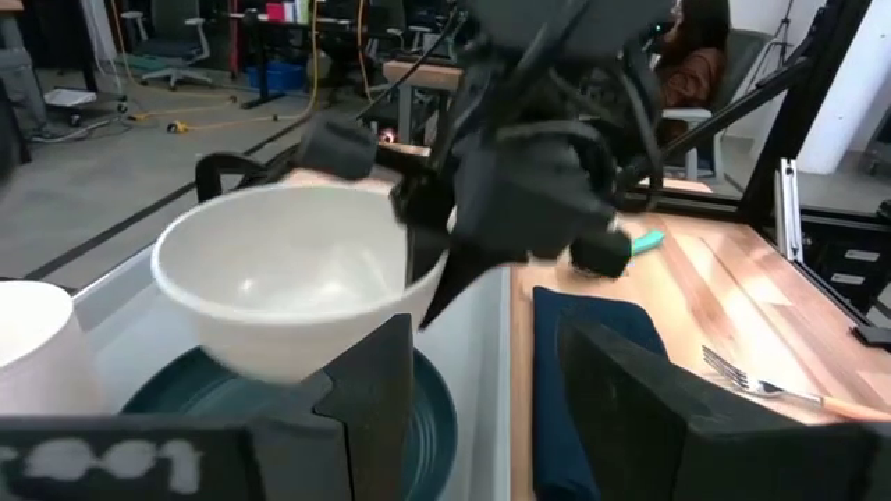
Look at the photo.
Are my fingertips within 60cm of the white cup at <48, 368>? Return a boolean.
true

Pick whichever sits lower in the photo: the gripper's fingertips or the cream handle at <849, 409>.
the cream handle at <849, 409>

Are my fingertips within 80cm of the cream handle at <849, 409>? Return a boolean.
true

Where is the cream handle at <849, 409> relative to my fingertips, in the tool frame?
right: 30.9cm, then down: 18.2cm, then forward: 19.7cm

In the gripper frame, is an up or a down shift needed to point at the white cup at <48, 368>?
down

